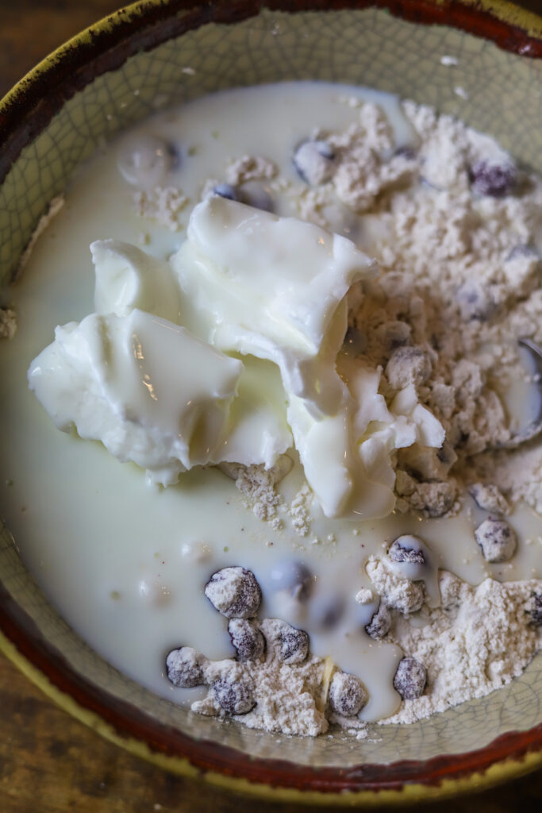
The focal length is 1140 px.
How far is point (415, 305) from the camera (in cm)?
26.5
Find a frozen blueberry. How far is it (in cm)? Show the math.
Location: (234, 593)
Edges: (210, 579), (259, 606)
Size in the image = √((259 − 210)² + (606 − 579)²) = 56 px
Actual size ≈ 1.2 cm
Distance from the camera = focal length × actual size ÷ size in the image = 1140 × 1.2 ÷ 56 = 24.4 cm
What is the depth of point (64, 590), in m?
0.253
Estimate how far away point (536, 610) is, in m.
0.259
